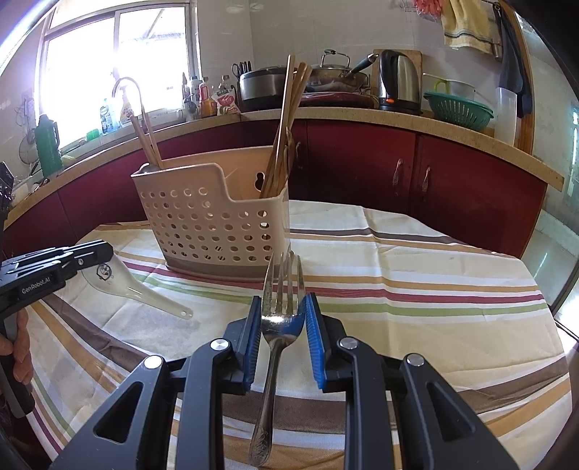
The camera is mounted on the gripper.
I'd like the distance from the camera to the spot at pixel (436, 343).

Around 16.3 centimeters.

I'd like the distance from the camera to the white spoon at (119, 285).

Around 16.9 centimeters.

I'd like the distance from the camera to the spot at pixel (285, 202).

Around 22.8 centimeters.

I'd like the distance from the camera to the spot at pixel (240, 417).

Around 13.5 centimeters.

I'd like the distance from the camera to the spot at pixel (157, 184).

Around 20.4 centimeters.

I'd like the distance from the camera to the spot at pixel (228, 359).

Around 7.5 centimeters.

